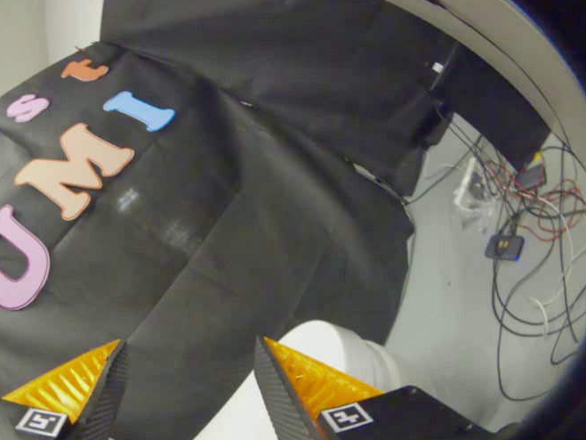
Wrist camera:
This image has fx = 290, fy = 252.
Has the black cloth wall seen at column 171, row 191 got more than 200 centimetres of space between it and the camera?
No.

Has pixel column 162, row 177 got more than 53 centimetres of space between it and the camera?
Yes.

Has pixel column 218, row 397 got more than 32 centimetres of space between it and the camera?
Yes.

